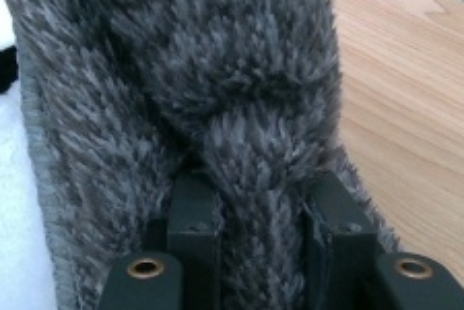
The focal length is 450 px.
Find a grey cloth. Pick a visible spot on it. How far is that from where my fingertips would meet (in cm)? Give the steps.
Where the fingertips would meet: pixel (250, 205), depth ≈ 11.2 cm
Grey cloth: pixel (172, 13), depth ≈ 7.9 cm
Forward = object depth − fingertip depth = 7.9 − 11.2 = -3.3 cm
Right of the fingertips ≈ -1.6 cm
Down from the fingertips ≈ -3.6 cm
Distance = √(forward² + right² + down²) = √((-3.3)² + (-1.6)² + (-3.6)²) = 5.1 cm
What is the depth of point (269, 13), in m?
0.079
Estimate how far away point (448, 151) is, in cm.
23.5
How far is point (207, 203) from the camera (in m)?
0.084
